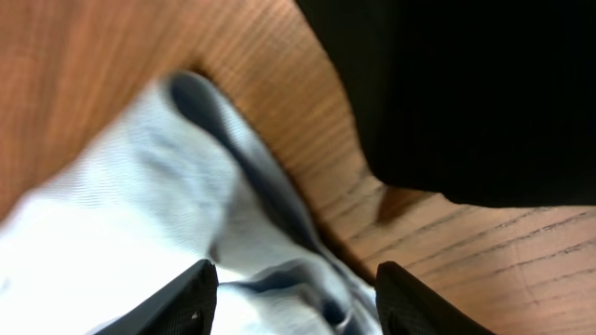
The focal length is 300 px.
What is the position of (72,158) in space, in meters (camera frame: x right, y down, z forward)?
(-0.091, -0.003, 0.122)

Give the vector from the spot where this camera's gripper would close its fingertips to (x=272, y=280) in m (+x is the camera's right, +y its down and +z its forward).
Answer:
(-0.009, 0.012, 0.028)

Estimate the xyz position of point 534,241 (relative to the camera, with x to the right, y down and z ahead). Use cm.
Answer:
(7.3, 2.3, 9.2)

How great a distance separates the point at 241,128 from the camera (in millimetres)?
92

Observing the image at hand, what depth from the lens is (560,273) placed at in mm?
97

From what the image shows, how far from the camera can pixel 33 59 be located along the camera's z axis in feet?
0.318

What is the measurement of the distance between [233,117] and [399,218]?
0.205 ft

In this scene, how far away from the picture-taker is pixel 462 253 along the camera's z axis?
0.102 metres

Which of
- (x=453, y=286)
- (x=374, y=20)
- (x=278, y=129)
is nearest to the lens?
(x=374, y=20)

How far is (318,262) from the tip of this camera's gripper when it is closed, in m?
0.023

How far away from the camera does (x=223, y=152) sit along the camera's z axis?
0.314 feet

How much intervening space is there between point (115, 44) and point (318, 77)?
0.197 ft

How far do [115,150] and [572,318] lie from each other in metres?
0.170

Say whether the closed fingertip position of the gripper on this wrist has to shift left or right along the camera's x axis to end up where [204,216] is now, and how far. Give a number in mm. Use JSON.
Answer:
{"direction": "left", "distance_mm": 33}

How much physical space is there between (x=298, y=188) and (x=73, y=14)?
83 millimetres

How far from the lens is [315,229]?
0.368 feet

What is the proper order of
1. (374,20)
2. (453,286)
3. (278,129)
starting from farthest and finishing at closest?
(453,286), (278,129), (374,20)

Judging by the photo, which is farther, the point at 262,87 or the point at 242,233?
the point at 242,233

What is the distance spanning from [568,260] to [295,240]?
8.7cm

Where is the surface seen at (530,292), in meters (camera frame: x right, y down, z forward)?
(0.082, 0.044, 0.105)

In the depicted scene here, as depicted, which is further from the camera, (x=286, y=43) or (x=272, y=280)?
(x=272, y=280)

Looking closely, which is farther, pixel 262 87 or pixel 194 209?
pixel 194 209

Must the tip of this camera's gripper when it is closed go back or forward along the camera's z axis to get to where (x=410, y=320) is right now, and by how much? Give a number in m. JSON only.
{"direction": "back", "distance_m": 0.026}

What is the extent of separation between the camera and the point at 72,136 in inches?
4.49

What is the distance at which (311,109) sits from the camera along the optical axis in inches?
3.32

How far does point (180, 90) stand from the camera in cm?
8.8
